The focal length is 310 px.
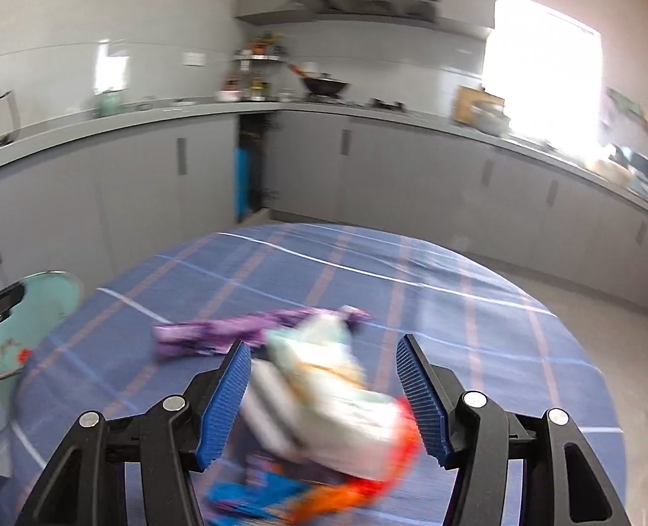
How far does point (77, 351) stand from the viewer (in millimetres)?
201

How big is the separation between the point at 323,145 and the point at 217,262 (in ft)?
4.912

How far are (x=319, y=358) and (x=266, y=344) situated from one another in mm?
80

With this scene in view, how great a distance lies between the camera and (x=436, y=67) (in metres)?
1.713

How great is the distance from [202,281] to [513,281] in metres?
1.807

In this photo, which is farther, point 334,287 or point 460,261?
point 460,261

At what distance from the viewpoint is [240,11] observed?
5.246ft

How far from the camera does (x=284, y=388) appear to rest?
0.161m

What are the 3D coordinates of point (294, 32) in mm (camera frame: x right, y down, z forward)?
(-218, -1788, 1858)

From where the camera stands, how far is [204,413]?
0.068 meters

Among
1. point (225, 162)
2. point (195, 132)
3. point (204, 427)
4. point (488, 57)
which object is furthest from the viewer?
point (488, 57)

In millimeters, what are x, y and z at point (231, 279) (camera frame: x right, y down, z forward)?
(-107, 19, 341)

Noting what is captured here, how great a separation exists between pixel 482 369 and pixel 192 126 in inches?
48.52

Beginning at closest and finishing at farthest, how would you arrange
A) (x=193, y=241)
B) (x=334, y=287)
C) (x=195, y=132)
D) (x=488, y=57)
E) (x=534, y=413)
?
(x=534, y=413)
(x=334, y=287)
(x=193, y=241)
(x=195, y=132)
(x=488, y=57)

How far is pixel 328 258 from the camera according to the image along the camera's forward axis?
0.403m

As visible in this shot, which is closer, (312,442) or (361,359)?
(312,442)

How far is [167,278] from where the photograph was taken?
0.322 meters

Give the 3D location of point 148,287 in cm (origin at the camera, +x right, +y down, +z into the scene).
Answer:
(-19.8, 2.7, 30.2)

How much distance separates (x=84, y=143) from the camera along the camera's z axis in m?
0.625

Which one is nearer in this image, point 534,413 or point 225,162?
point 534,413

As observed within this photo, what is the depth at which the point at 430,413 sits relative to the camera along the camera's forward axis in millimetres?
75

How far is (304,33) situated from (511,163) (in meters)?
1.751

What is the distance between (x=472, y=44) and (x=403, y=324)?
2233 mm
